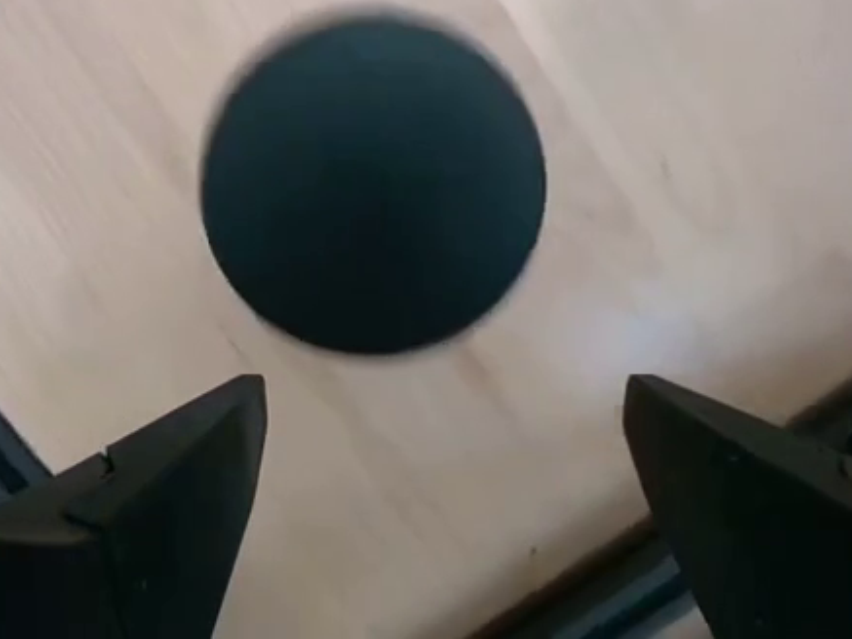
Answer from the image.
Q1. Where do I need to move, side to side and up and down, to be pointing at the black disc?
A1. Slide 0.5 inches left and 1.6 inches up.

Q2. How far off is the black disc from whoever took this picture?
A2. Looks like 3.4 inches.

